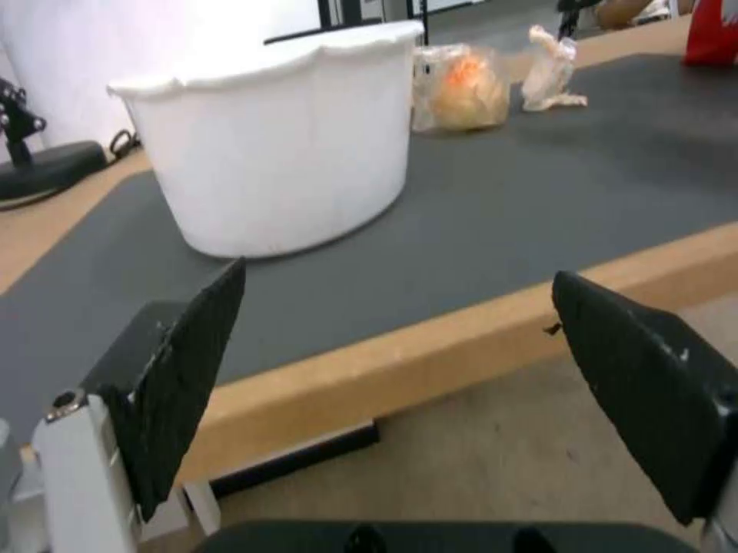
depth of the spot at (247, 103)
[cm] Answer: 21.0 cm
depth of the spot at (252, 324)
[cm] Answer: 21.5 cm
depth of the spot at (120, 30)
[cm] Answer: 65.1 cm
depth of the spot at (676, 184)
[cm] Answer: 26.5 cm
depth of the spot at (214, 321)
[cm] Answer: 10.5 cm
